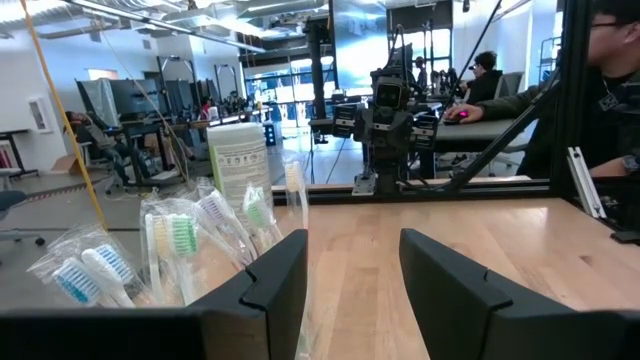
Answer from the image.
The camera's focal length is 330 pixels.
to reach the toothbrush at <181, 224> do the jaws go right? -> No.
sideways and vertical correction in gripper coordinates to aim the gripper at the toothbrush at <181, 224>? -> 10.1 centimeters left / 4.0 centimeters down.
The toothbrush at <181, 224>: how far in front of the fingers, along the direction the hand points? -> 8.8 centimeters.
